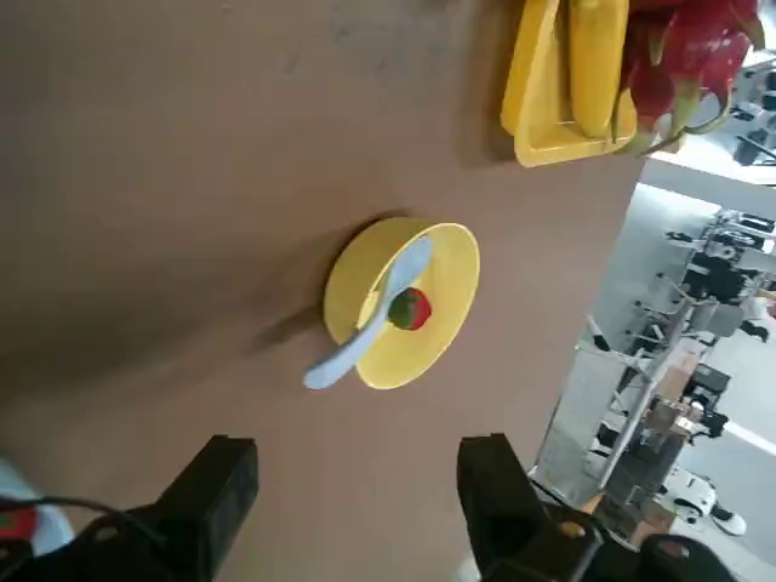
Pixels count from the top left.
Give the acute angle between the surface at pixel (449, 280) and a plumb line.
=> About 19°
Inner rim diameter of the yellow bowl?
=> About 0.112 m
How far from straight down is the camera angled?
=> About 55°
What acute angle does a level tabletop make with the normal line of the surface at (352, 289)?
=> About 15°
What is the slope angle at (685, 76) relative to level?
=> About 74°
